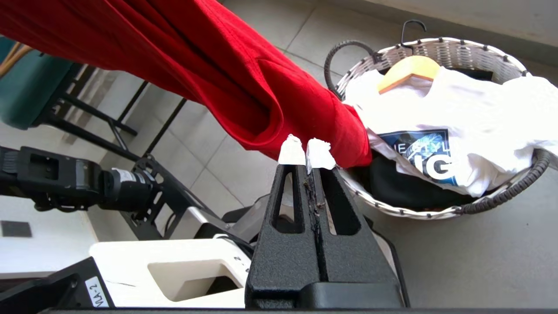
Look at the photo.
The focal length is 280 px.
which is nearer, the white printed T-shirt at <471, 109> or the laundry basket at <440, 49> white printed T-shirt
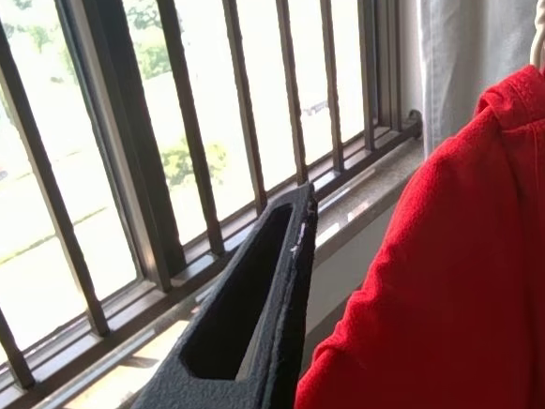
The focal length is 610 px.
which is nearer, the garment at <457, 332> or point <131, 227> garment at <457, 332>
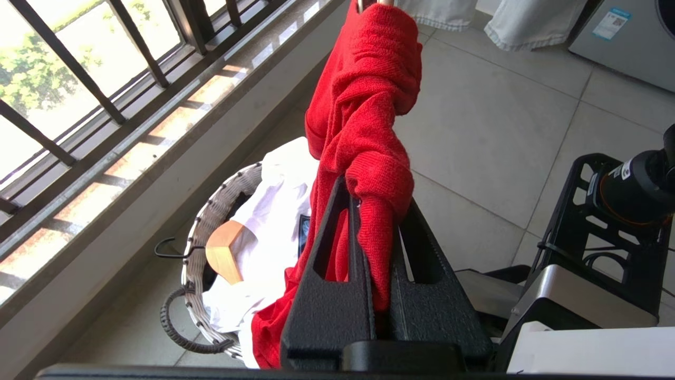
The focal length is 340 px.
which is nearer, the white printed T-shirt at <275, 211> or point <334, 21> white printed T-shirt at <275, 211>
